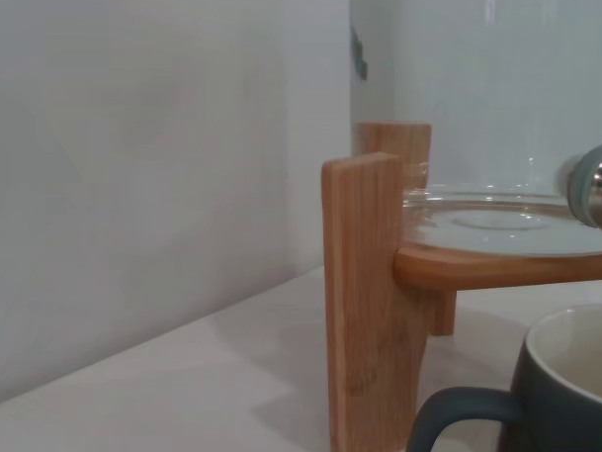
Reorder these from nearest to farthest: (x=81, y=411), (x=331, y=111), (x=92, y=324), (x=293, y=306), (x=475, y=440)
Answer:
(x=475, y=440) < (x=81, y=411) < (x=92, y=324) < (x=293, y=306) < (x=331, y=111)

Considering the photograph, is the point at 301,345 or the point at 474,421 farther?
the point at 301,345

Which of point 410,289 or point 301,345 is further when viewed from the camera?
point 301,345

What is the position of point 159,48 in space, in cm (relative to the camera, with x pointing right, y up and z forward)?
(-8.9, 11.2, 38.3)

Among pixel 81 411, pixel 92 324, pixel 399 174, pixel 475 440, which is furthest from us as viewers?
pixel 92 324

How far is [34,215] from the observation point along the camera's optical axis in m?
0.35

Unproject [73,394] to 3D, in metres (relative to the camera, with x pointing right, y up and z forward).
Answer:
(-0.133, -0.098, 0.352)

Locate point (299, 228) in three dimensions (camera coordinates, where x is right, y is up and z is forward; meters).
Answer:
(-0.002, -0.003, 0.515)

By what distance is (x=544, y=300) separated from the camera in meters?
0.46

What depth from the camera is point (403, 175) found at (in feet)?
0.86

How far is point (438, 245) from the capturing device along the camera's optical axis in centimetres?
26.0

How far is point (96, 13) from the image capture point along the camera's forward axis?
13.71 inches

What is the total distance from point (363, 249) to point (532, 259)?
0.07 metres

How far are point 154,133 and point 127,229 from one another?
6.6 centimetres

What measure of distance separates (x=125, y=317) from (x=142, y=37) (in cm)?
18.3

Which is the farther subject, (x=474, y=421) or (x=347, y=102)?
(x=347, y=102)

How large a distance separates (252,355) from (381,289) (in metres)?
0.15

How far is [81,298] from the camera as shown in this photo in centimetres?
38.1

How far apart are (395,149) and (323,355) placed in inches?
6.67

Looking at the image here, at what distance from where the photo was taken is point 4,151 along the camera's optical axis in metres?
0.33

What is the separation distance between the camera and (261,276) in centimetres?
49.5

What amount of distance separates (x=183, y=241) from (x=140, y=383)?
10.8cm

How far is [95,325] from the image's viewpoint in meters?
0.39
